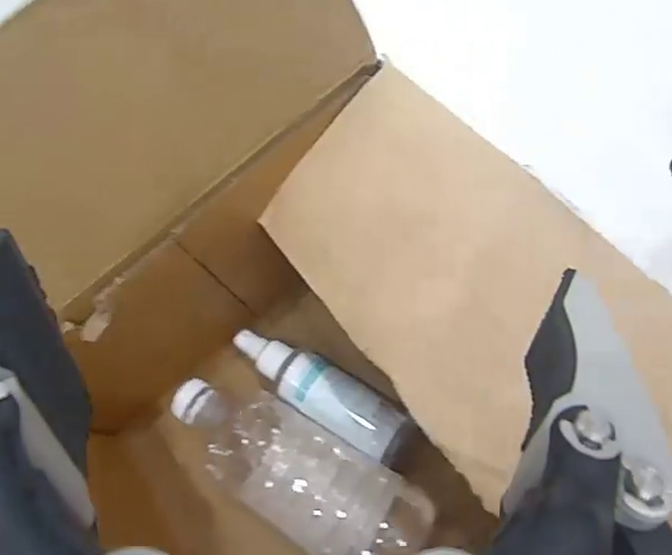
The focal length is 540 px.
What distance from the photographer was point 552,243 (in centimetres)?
25.0

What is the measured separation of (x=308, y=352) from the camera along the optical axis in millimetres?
392

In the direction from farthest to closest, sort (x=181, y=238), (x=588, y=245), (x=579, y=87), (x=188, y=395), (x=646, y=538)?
(x=579, y=87), (x=188, y=395), (x=181, y=238), (x=588, y=245), (x=646, y=538)

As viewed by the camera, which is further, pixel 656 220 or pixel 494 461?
pixel 656 220

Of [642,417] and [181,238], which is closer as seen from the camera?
[642,417]

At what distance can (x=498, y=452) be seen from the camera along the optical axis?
24.6 centimetres

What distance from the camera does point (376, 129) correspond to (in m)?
0.294

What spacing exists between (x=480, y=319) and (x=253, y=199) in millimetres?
143

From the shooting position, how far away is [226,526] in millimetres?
375

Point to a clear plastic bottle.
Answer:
[302, 483]

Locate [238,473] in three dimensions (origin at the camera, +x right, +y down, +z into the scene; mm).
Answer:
(-66, 132, 360)

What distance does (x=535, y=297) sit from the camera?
0.250 m

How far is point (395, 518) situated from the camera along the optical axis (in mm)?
331

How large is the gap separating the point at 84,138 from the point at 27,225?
0.050m

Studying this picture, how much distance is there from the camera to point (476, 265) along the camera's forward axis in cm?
26.4

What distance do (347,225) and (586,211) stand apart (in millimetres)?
219

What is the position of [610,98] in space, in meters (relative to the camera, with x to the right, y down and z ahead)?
(0.227, -0.148, 0.443)

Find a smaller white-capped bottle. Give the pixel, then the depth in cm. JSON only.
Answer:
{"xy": [328, 395], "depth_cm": 35.3}

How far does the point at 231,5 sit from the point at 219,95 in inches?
1.73
